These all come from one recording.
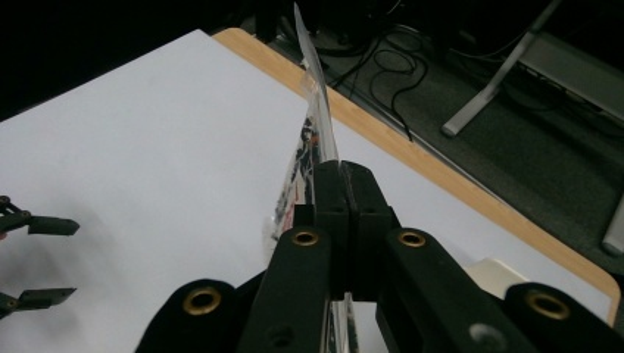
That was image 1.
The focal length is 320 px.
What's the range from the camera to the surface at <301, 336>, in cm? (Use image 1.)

4.8

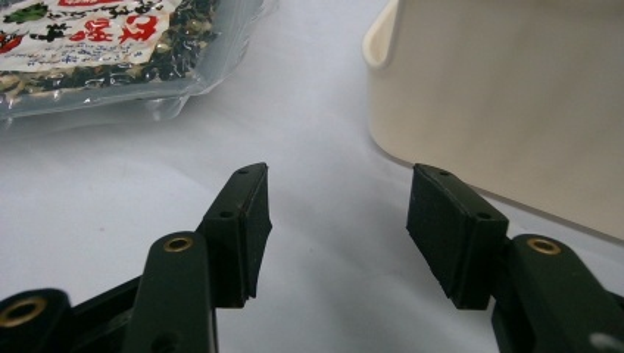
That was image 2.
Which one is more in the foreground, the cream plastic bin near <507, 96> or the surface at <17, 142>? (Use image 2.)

cream plastic bin near <507, 96>

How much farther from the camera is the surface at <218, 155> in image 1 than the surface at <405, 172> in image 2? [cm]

31.0

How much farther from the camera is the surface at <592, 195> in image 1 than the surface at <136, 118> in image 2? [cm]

114.2

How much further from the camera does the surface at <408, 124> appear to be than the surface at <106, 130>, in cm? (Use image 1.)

95.8

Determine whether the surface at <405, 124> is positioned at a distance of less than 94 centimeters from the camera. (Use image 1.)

No.

